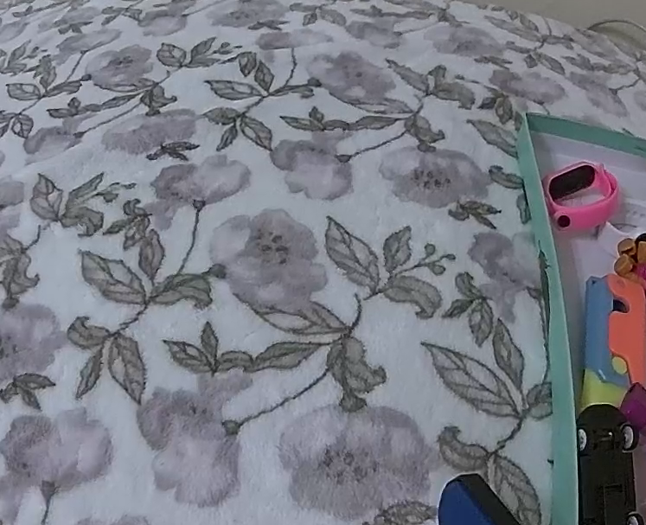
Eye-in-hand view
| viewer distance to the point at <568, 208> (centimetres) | 30.2 |
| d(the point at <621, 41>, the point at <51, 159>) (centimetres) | 62.1 |
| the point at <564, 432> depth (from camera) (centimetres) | 22.9 |
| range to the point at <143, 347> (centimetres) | 27.1 |
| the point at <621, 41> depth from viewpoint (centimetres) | 52.6 |
